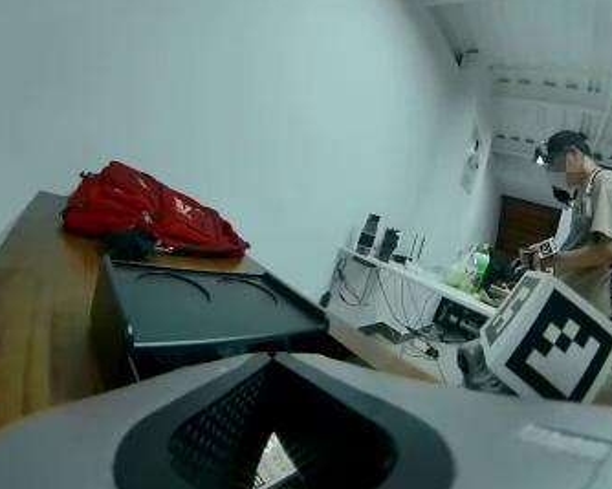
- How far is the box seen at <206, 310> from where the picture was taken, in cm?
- It's 26.3 centimeters away.
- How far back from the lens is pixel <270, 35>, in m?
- Roughly 0.934 meters.
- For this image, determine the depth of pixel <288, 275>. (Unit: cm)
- 146.5 centimeters from the camera.
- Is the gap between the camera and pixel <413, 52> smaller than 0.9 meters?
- nope
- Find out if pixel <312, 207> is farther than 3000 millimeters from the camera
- nope
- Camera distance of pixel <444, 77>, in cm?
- Close to 211.7 centimeters.
